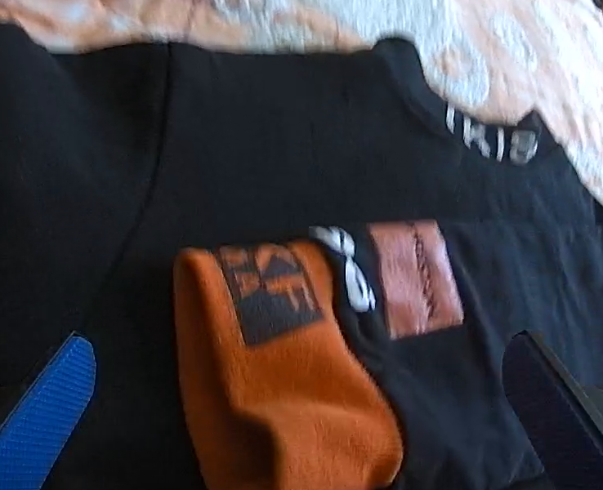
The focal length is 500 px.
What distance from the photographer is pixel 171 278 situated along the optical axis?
0.14 m

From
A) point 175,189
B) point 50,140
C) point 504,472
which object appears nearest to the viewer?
point 50,140

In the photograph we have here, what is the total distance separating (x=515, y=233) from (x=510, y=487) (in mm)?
129

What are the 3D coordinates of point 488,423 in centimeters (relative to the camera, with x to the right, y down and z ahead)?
(7.9, 7.7, 19.5)

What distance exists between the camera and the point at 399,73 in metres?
0.23

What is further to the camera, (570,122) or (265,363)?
(570,122)

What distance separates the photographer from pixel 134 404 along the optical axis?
12.7 cm

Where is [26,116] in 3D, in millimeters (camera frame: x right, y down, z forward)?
(-76, -34, 121)

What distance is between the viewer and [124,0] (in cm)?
18.2

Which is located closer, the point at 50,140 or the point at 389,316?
the point at 50,140

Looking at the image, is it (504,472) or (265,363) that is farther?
(504,472)

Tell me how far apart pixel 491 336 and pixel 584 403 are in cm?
14.1

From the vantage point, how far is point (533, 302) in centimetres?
24.2

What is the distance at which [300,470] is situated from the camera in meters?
0.12

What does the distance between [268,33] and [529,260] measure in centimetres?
17.7

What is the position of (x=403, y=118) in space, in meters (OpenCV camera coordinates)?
(0.048, -0.059, 0.227)

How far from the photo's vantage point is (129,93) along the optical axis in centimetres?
15.8

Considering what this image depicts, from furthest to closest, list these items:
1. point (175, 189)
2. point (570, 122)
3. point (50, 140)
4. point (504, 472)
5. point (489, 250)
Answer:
point (570, 122)
point (489, 250)
point (504, 472)
point (175, 189)
point (50, 140)

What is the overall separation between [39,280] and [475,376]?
0.17 meters

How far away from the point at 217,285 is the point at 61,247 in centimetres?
4.5

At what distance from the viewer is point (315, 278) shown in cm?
16.2

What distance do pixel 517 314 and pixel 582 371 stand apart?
73mm

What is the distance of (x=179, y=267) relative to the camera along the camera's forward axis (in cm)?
14.1
